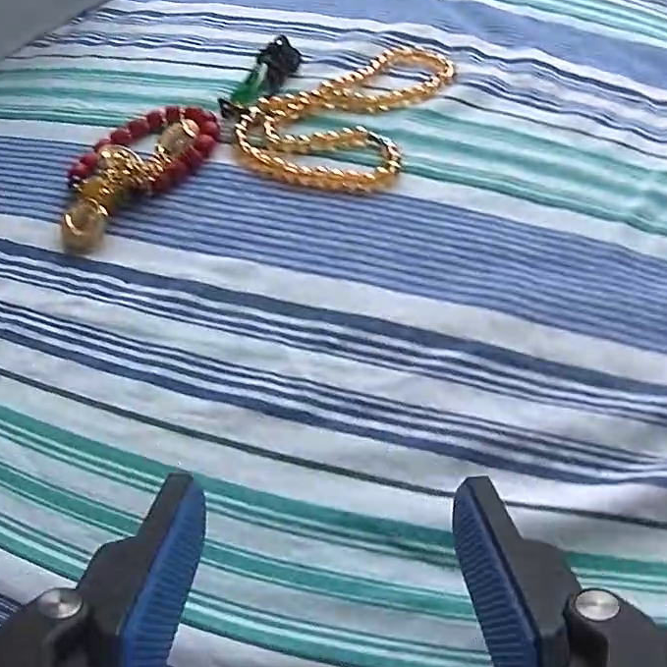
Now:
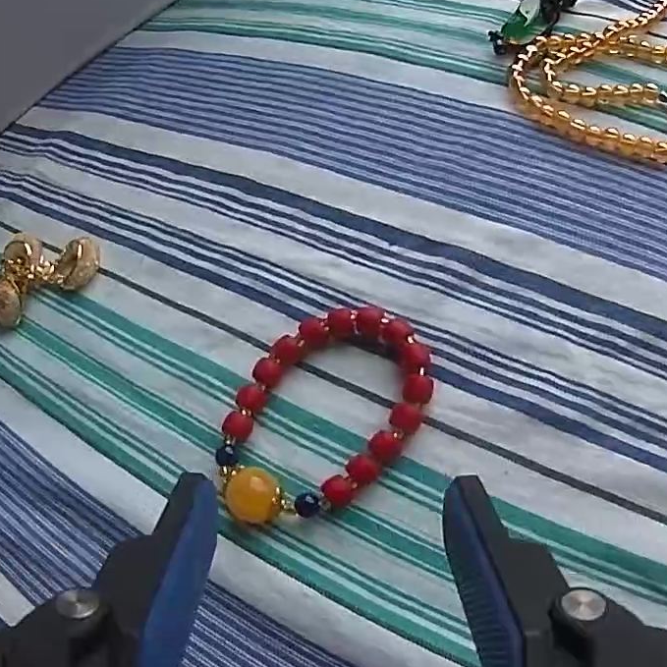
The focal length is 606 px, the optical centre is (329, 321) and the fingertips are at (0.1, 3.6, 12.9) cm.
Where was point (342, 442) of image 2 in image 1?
[94, 452]
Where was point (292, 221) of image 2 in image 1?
[43, 272]
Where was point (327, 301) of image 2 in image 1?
[73, 334]
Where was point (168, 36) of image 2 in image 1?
out of view
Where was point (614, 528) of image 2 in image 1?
[346, 496]
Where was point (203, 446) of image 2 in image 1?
out of view
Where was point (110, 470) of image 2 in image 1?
out of view
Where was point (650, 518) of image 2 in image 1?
[379, 483]
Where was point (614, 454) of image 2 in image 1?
[337, 433]
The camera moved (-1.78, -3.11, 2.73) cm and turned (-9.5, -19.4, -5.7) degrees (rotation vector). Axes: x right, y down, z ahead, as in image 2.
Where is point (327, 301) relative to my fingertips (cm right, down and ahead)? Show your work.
Match in image 1: (73, 334)
Lens distortion: noticeable, but triangulation still works here
With the camera's turn undone = (73, 334) rotated by (9.5, 19.4, 5.7) degrees = (295, 221)
Shift in y = 221 − 301 = -80 px
Pixels from centre = 221 − 321 = -100 px
Depth = (focal length × move down − pixels from centre × move ahead) ÷ shift = (606 × (-3.11) − (-100) × 2.73) ÷ (-80) = (-1884.66 − (-273)) ÷ (-80) = -1611.66 ÷ (-80) = 20.1 cm
Right of the camera = (x − centre x) × depth ÷ focal length = (327 − 329) × 20.1 ÷ 606 = -0.1 cm
Down from the camera = (y − centre y) × depth ÷ focal length = (301 − 321) × 20.1 ÷ 606 = -0.7 cm
From the fingertips = (right, down, depth) − fingertips = (-0.1, -0.7, 20.1) − (0.1, 3.6, 12.9) = (-0.2, -4.3, 7.2) cm
If I closed now, would that point be between the fingertips? no
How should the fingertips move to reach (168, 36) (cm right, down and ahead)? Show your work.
Match in image 1: out of view, so can't triangulate
Depth ≈ 29.5 cm
Right of the camera ≈ -8.8 cm
Down from the camera ≈ -15.5 cm
From the fingertips = (right, down, depth) − fingertips = (-8.8, -15.5, 29.5) − (0.1, 3.6, 12.9) = (-8.9, -19.1, 16.6) cm
If I closed now, would that point be between the fingertips? no
